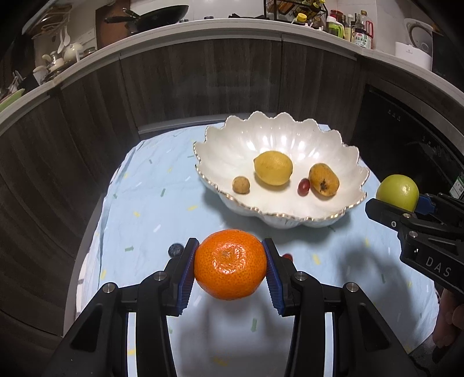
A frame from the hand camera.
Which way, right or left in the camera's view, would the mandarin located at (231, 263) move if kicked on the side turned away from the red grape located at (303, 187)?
right
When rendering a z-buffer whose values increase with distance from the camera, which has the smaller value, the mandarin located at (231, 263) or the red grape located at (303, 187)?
the mandarin
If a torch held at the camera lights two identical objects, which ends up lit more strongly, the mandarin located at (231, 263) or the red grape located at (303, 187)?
the mandarin
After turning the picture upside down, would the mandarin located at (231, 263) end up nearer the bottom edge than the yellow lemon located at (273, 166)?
no
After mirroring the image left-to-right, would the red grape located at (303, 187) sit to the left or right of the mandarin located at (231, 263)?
left
